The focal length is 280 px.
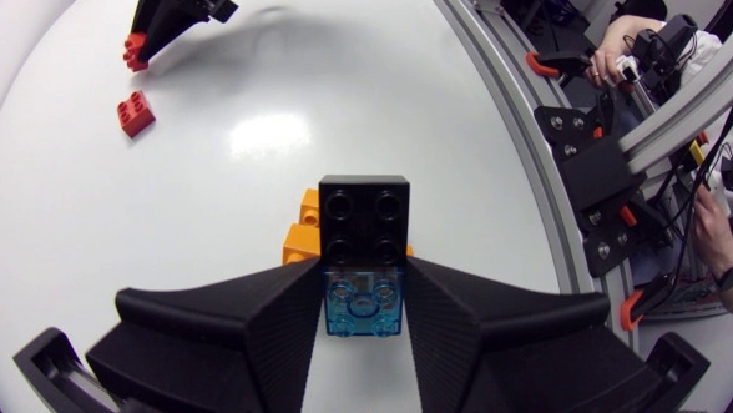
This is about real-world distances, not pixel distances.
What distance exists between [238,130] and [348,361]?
18.9 centimetres

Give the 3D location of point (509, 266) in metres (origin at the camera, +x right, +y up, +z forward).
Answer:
(0.114, -0.049, 0.203)

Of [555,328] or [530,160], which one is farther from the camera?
[530,160]

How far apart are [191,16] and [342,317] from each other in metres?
0.27

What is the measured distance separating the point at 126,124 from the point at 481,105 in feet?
1.10

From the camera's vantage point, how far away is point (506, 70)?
22.8 centimetres

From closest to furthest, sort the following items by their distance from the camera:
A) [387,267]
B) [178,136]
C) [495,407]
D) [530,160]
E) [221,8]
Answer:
[495,407] < [387,267] < [221,8] < [178,136] < [530,160]

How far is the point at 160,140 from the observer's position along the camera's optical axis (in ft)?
0.63

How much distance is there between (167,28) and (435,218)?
0.956ft

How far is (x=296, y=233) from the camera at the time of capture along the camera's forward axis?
0.13m

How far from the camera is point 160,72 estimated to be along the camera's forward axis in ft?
0.70

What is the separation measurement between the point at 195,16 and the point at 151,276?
0.21 metres

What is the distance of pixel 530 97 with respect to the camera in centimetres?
21.9

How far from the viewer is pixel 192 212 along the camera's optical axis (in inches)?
7.04

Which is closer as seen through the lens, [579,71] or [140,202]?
[140,202]

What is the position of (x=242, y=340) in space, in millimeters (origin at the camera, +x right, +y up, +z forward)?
(-19, -21, 37)

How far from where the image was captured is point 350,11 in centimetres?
27.6

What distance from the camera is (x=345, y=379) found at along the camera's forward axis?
0.16m

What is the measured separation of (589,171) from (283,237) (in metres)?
0.23

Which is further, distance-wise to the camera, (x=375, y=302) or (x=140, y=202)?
(x=140, y=202)

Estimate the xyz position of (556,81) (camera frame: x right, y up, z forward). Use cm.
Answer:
(21.2, 13.3, 23.9)

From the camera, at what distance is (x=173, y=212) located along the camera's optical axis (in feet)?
0.58

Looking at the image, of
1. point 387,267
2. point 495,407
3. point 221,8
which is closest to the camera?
point 495,407
